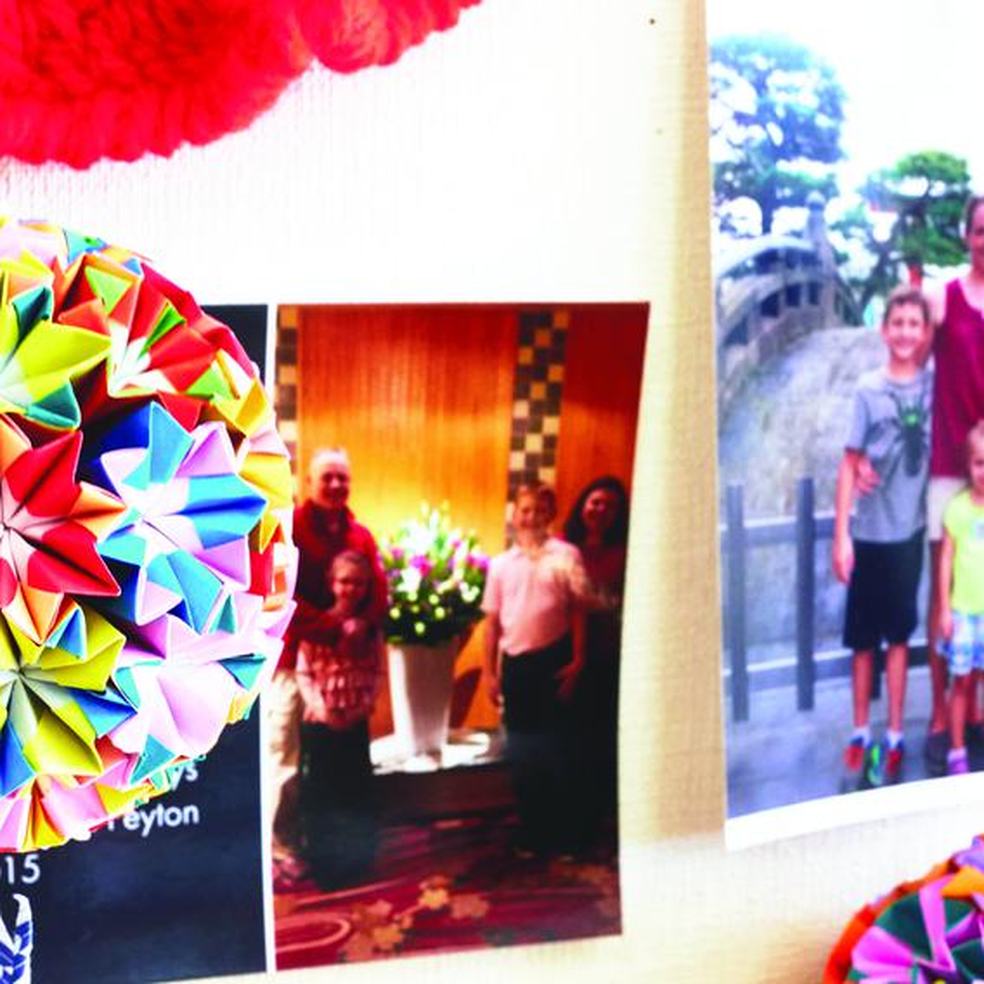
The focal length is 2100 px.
[request] In terms of distance from the camera, does the point at (x=220, y=70) exceed the point at (x=969, y=291)? Reply YES or NO.
[reply] NO
[request] Distance between the point at (x=969, y=291) and the photo of family indoors at pixel (x=451, y=627) please
[reply] ~12 centimetres
[request] How far from the camera would you say the photo of family indoors at pixel (x=451, y=627) is?
[reply] ~36 centimetres
[request] What is the distance between the camera and the point at (x=132, y=742)?
[reply] ~26 centimetres
[request] distance the point at (x=132, y=742) and the point at (x=401, y=842)
[reply] ~11 centimetres
[request] the camera and the point at (x=401, y=842) less than 20 centimetres apart? Reply YES or NO.
[reply] NO
